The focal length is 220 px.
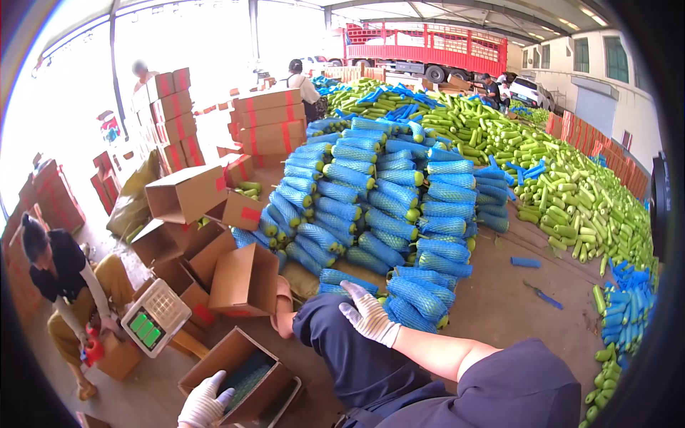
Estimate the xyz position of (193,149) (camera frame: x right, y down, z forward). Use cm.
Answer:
(-106.6, -43.6, 138.6)

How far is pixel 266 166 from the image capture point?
179.0 cm

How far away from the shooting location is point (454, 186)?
0.879m

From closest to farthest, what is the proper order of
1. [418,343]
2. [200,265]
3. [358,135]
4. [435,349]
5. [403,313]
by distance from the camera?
[435,349] < [418,343] < [403,313] < [200,265] < [358,135]

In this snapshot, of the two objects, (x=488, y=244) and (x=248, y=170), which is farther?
(x=248, y=170)

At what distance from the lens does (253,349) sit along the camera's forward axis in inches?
19.03

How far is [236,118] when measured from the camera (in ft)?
5.572

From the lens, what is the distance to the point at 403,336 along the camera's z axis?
0.352 meters

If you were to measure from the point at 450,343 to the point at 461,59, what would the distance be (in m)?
7.568

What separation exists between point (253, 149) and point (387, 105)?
1523 millimetres

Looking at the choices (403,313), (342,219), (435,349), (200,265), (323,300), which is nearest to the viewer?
(435,349)

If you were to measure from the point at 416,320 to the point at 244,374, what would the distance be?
1.842 ft

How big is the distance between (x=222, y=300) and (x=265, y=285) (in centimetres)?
17.7

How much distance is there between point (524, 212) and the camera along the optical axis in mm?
1080

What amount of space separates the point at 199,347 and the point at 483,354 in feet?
2.839

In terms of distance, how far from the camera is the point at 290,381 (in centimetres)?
52.5

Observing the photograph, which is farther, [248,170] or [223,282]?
[248,170]

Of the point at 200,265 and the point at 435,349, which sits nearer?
the point at 435,349

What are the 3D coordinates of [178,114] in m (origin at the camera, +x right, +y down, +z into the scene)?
(-1.091, -0.650, 1.152)

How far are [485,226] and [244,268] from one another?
4.257ft

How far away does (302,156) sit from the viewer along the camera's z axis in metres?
1.204

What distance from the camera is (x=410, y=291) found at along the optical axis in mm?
650

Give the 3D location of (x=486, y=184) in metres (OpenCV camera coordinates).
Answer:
(0.898, -0.135, 1.059)
